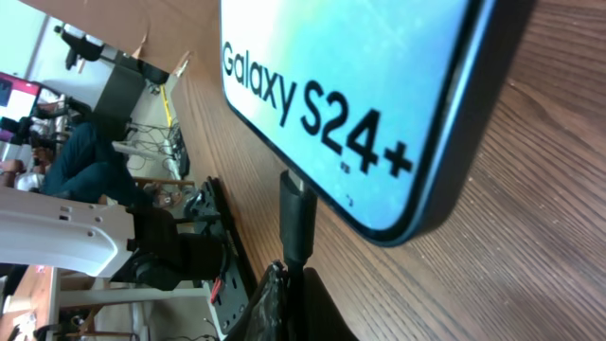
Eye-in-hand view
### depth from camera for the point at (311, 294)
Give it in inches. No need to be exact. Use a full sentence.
The distance between the lens and the point at (311, 294) is 3 in.

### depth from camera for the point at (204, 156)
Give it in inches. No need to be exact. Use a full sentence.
The distance between the lens and the point at (204, 156) is 24 in.

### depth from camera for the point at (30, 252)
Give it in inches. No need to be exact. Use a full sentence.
The distance between the lens and the point at (30, 252) is 11 in.

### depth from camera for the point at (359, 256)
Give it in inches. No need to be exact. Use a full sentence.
The distance between the lens and the point at (359, 256) is 13 in.

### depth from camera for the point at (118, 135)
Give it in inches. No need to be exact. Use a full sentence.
The distance between the lens and the point at (118, 135) is 141 in.

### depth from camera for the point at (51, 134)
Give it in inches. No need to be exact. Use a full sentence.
The distance between the lens and the point at (51, 134) is 74 in.

